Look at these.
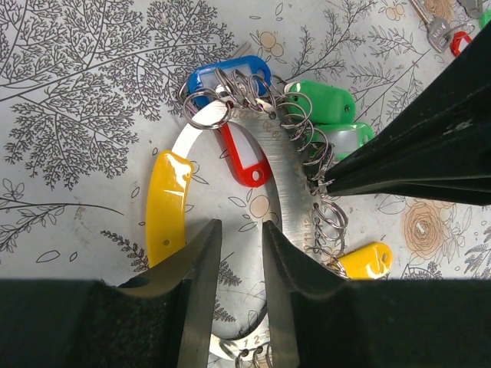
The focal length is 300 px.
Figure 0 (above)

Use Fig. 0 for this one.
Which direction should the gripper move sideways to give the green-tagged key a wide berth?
Left.
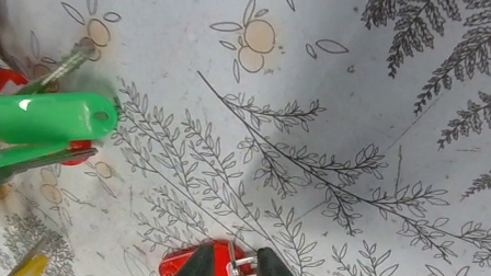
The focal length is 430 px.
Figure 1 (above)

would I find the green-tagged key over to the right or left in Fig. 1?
Left.
